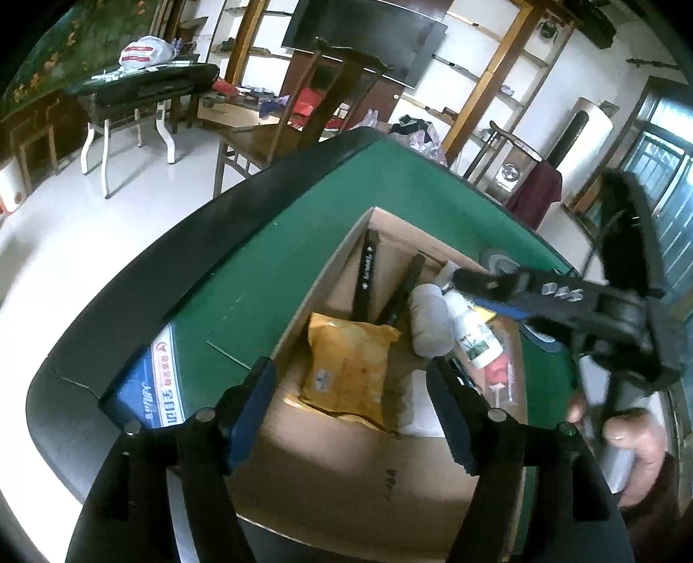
The distance between the lens and the surface at (334,127) is 1.794 m.
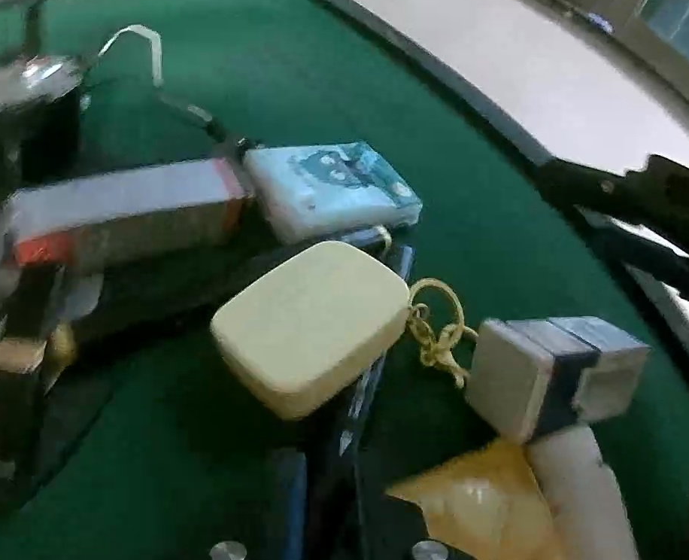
The distance between the lens and the surface at (170,540) is 0.114 m.
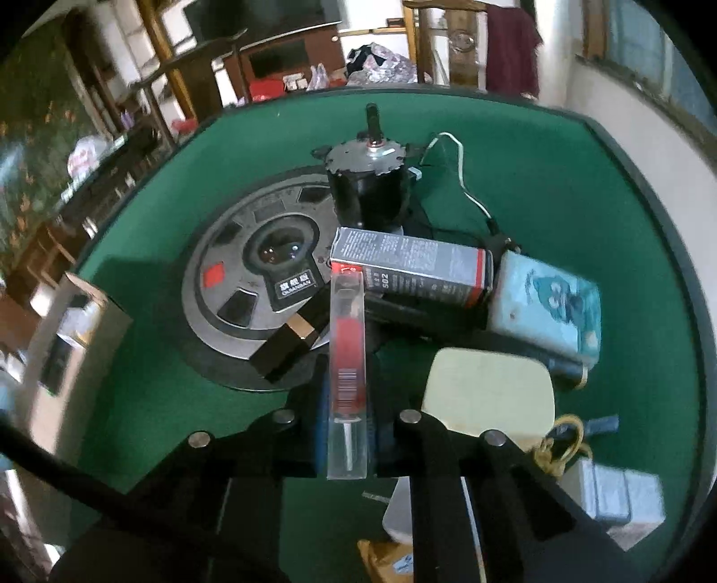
The distance between the lens and the surface at (516,386) is 0.100 m.
